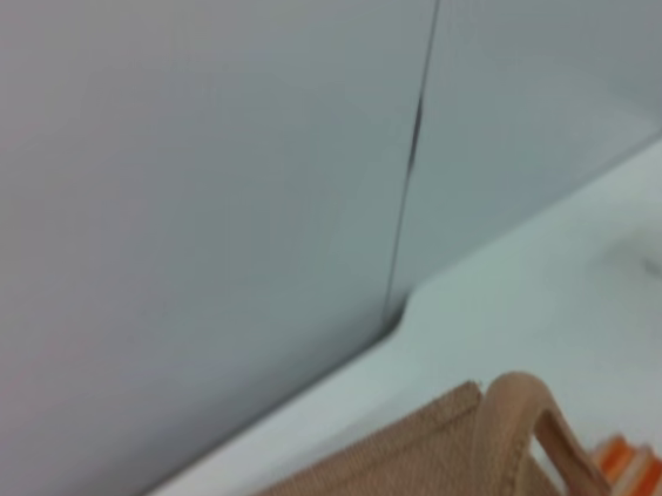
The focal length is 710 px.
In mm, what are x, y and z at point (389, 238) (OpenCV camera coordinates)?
(37, -6, 456)

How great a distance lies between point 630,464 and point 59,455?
0.961 ft

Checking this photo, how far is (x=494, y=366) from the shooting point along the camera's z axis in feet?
1.51

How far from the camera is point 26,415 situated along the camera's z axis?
0.33 meters

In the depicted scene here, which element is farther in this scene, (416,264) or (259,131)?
(416,264)

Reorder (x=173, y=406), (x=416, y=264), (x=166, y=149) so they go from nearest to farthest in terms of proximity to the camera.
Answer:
(x=166, y=149), (x=173, y=406), (x=416, y=264)

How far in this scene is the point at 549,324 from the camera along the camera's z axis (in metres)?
0.49

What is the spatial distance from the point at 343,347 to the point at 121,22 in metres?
0.29

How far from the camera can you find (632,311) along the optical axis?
50.5 cm

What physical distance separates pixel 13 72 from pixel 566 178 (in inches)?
18.53

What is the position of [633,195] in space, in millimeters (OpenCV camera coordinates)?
(257, -45, 612)

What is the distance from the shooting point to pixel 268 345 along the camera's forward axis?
1.402 ft

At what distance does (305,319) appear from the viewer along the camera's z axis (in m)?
0.44

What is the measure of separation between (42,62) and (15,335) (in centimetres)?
11.7

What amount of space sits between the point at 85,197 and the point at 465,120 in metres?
0.25

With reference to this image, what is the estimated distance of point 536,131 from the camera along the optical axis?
0.52 meters

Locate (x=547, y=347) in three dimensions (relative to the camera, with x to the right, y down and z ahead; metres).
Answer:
(0.144, 0.067, 0.476)

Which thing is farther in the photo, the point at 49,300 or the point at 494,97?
the point at 494,97

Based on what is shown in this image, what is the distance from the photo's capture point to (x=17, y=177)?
258 millimetres

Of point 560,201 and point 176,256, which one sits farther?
point 560,201

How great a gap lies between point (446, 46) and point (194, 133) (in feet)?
0.52

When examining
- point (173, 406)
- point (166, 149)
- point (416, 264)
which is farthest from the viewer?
point (416, 264)

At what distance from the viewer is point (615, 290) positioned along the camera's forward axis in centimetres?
52.1
